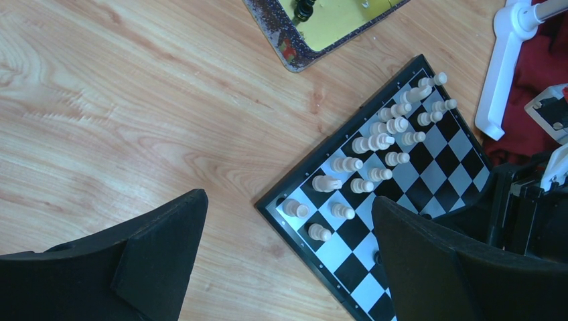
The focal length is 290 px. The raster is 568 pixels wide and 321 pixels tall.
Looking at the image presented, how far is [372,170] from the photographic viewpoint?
0.32 metres

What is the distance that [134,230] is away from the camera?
9.0cm

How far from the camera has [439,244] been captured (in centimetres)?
8.3

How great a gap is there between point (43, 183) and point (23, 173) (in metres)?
0.02

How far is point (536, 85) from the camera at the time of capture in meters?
0.39

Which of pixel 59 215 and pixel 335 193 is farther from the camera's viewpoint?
pixel 335 193

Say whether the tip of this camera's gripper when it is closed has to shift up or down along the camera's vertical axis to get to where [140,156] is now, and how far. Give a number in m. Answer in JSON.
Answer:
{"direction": "up", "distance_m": 0.025}

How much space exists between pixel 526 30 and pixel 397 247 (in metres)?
0.48

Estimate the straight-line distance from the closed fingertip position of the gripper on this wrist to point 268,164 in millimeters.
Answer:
156

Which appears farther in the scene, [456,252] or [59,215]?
[59,215]

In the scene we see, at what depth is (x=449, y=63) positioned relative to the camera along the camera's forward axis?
39.6 centimetres

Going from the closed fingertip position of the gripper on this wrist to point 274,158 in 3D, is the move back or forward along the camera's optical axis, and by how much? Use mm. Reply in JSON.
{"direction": "forward", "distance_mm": 156}

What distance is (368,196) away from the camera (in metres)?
0.32

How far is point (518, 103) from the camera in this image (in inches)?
15.58

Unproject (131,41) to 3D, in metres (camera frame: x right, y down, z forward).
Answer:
(-0.145, -0.113, 0.263)

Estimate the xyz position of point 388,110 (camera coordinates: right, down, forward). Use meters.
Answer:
(0.111, -0.060, 0.321)

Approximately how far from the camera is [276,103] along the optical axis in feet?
1.01

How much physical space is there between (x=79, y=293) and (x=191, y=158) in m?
0.22

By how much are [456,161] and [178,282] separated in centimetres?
36.9

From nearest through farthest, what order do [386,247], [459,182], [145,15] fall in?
1. [386,247]
2. [145,15]
3. [459,182]

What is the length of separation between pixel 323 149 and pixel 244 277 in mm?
155

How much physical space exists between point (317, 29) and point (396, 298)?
0.970 ft

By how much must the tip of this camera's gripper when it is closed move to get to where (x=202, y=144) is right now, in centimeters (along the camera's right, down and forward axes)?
(-8.3, -3.7, 13.2)

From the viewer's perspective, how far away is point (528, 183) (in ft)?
0.69

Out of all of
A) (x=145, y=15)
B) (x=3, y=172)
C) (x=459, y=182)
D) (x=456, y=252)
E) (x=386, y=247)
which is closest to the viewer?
(x=456, y=252)

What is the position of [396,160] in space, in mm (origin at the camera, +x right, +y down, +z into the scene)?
(120, -4, 323)
